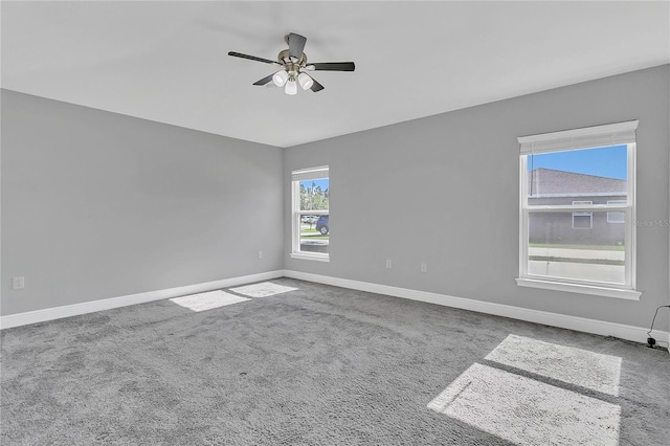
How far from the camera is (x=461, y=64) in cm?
282

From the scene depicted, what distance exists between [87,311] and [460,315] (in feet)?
14.4

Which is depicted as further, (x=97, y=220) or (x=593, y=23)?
(x=97, y=220)

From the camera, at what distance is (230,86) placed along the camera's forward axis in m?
3.23

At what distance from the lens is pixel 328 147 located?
17.6 feet

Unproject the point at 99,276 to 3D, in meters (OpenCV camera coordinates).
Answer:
(-2.88, 0.66, 3.94)

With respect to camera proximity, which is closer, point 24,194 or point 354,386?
point 354,386

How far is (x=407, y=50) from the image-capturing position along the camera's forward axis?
2.59m

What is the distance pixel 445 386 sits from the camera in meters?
2.15

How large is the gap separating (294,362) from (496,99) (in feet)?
11.5

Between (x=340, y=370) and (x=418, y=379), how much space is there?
56cm

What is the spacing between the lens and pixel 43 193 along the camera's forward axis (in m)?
3.55

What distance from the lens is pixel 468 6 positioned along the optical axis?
2055 millimetres

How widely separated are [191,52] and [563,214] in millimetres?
3886

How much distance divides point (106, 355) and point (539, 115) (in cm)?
473

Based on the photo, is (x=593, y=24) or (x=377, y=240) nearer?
(x=593, y=24)

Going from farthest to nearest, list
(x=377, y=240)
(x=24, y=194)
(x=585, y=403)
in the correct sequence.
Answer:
(x=377, y=240) → (x=24, y=194) → (x=585, y=403)

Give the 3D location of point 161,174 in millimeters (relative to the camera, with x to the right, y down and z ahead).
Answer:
(-2414, -678, 4473)

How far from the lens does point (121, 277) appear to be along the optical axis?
13.5 feet

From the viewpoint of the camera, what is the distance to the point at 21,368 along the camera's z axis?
7.97 feet

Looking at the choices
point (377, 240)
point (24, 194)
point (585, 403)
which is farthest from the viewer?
point (377, 240)

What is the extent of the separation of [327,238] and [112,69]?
369 cm

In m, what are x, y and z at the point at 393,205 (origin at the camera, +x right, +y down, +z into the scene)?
(0.84, -0.25, 4.62)
